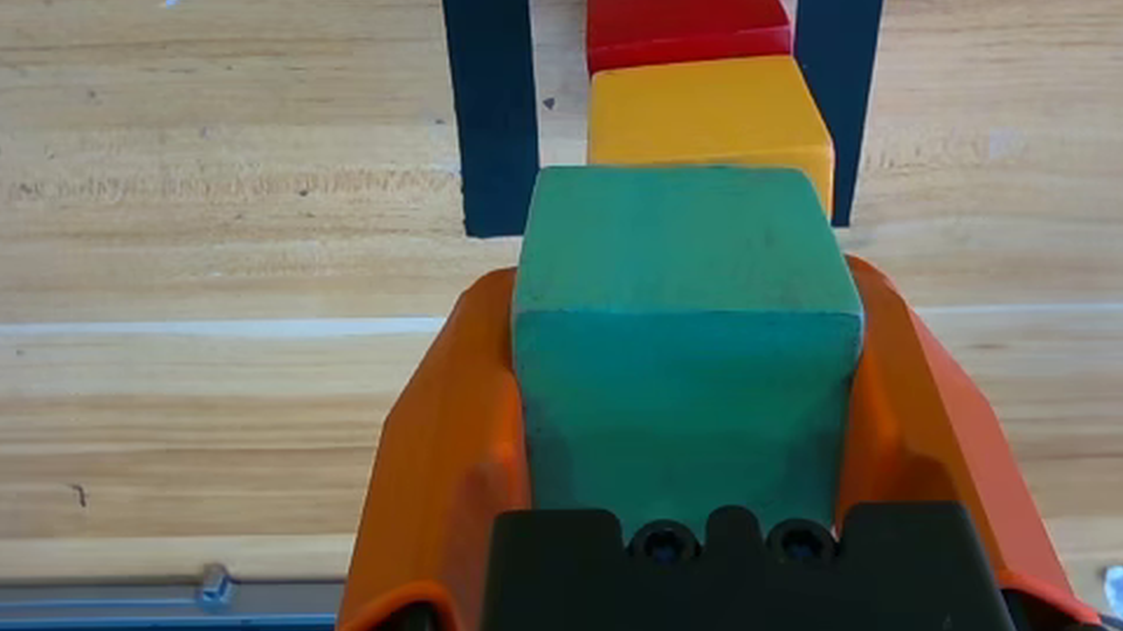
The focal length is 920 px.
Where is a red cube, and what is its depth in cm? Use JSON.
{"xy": [717, 15], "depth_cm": 18.3}
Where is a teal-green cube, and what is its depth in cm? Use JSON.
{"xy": [686, 309], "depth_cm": 10.9}
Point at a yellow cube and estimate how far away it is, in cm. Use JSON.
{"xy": [717, 111], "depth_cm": 15.8}
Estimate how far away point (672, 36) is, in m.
0.18
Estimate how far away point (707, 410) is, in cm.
11.6
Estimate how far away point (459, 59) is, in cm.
21.9
